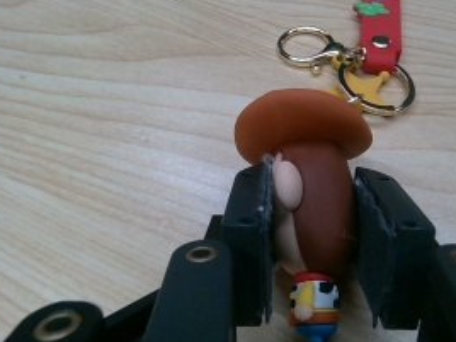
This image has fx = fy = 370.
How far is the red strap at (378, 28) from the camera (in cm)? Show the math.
True size ≈ 1.6 cm
Edge pixels: (361, 28), (400, 28)
Apparent size = 400 − 361 = 39 px
Depth = focal length × true size / apparent size = 370 × 1.6 / 39 = 15.2 cm
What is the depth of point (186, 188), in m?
0.123
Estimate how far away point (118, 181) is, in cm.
12.5
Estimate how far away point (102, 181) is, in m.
0.125
